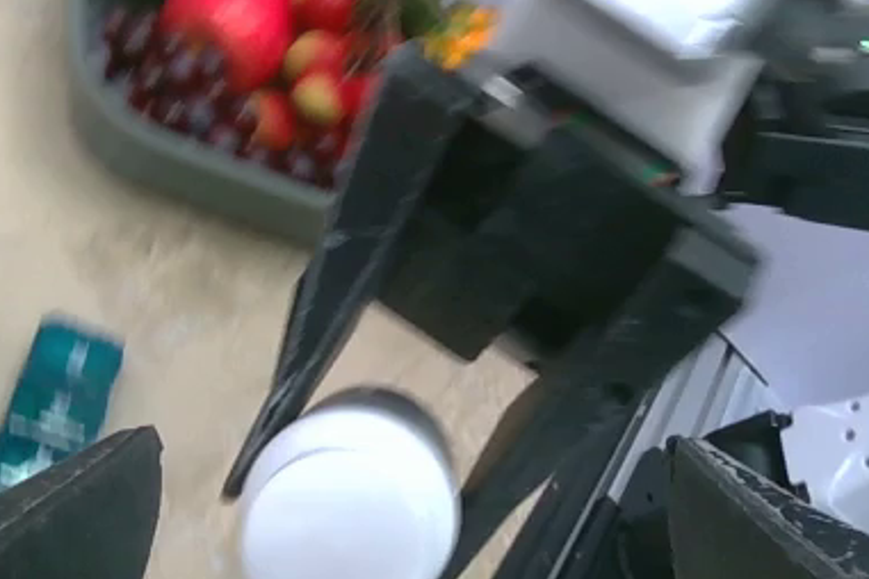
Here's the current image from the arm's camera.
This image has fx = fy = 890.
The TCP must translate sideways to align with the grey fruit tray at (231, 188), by eleven centimetres to the left.
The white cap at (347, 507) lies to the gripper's left.
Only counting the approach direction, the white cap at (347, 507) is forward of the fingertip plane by one centimetre.
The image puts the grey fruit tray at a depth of forty-nine centimetres.
